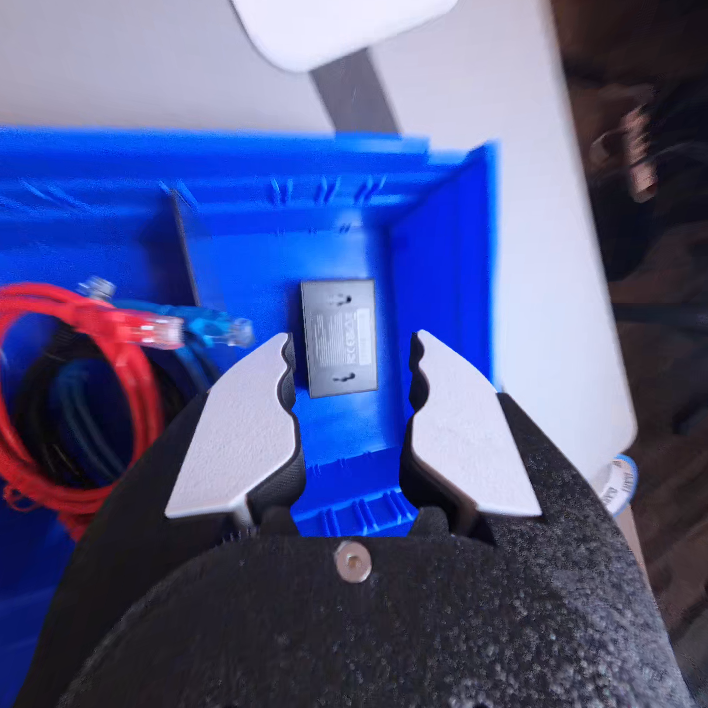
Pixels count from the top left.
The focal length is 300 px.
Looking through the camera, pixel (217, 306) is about 17.7 cm away.
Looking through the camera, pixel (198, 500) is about 6.3 cm away.
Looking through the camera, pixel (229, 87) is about 19.0 cm away.
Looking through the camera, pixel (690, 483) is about 163.4 cm away.
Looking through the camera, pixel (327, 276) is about 22.6 cm away.
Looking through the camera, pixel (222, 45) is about 18.5 cm away.
